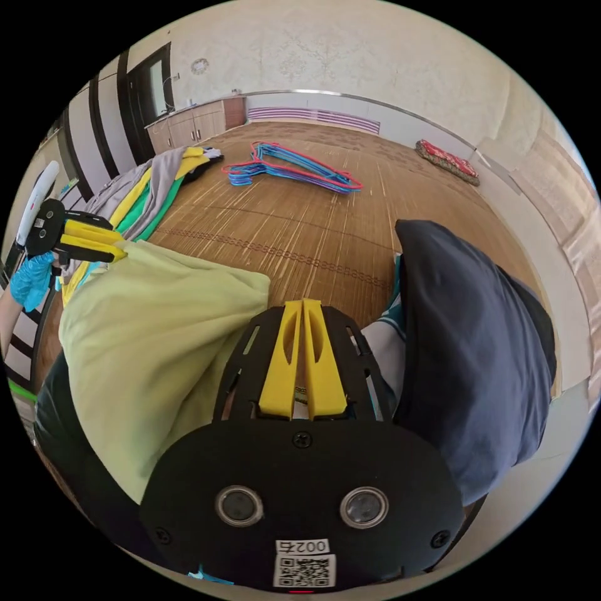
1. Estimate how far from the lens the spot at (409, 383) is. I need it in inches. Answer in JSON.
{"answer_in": 5.1}
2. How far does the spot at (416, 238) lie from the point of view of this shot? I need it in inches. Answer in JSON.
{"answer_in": 7.1}
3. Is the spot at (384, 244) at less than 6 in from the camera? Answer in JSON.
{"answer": false}
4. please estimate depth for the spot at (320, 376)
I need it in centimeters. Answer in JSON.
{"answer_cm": 7.1}
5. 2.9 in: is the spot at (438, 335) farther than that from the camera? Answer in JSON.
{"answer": true}
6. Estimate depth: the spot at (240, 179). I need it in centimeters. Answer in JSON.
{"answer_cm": 38.1}
